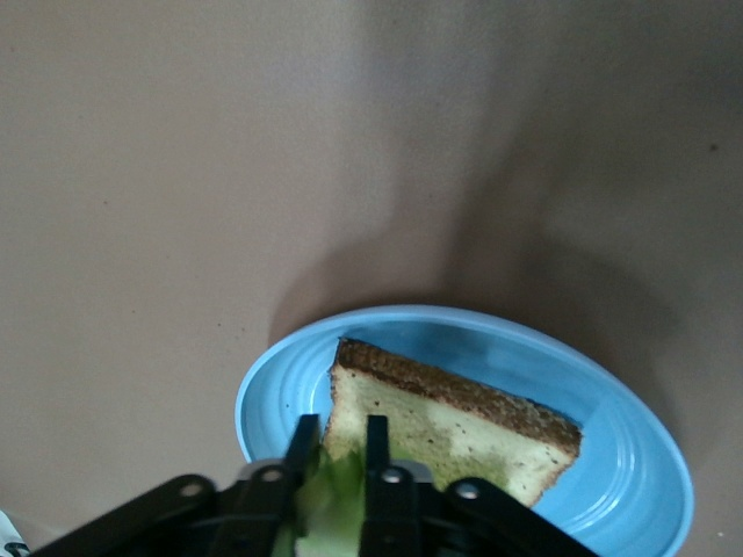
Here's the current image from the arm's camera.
The forward distance from the fingertips along the gripper's pointing direction to the bread slice seen at (460, 426) is three centimetres.
The gap from the gripper tips to the blue plate seen at (622, 499) is around thirteen centimetres.
